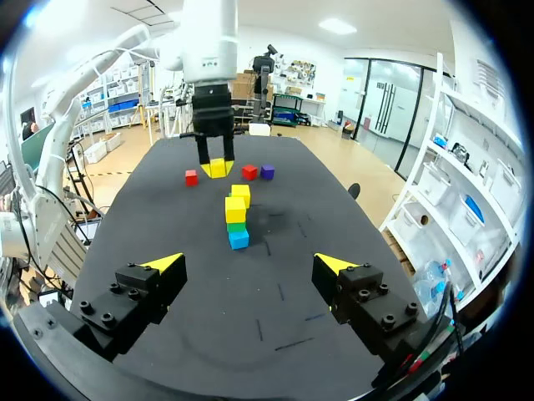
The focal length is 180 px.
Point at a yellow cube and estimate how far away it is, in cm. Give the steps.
Position in the image: (234, 205)
Endpoints: (235, 197), (235, 222)
Apparent size = 222 - 197 = 25 px
Real size ≈ 4.0 cm
Distance from the camera = focal length · real size / apparent size = 180 · 4.0 / 25 = 28.8 cm
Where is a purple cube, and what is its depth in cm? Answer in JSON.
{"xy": [268, 170], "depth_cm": 49.4}
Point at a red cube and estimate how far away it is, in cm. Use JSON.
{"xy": [249, 171], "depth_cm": 48.0}
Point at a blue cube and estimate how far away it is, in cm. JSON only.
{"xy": [238, 238], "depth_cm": 29.2}
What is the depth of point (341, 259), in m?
0.302
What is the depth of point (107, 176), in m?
1.709
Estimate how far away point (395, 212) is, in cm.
120.8
